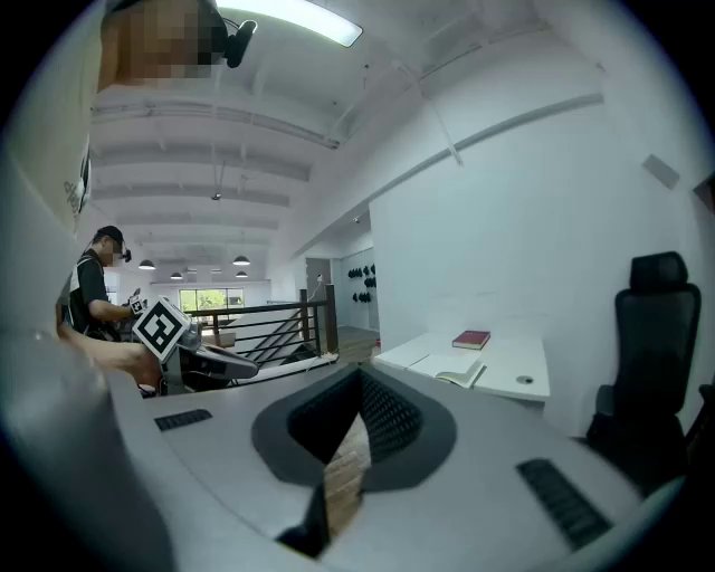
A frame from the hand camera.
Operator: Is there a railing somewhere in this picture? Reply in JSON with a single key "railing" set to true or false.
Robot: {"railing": true}
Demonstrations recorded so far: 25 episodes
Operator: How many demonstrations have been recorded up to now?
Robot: 25 episodes
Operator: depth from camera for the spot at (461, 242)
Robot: Looks like 1.03 m.
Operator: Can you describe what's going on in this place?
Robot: This is a wide fisheye view of a bright indoor space with white walls and a beamed white ceiling, with part of a gripper filling the foreground. A person in a dark cap and dark top stands at the left near a railing, beside a black-and-white patterned marker. Toward the right there is a white desk against the wall and a black office chair.
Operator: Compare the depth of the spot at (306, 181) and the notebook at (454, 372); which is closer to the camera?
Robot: Going with the notebook at (454, 372).
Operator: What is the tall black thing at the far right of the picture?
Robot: It is a black office chair with a headrest.
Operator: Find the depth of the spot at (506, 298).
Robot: Close to 0.81 m.
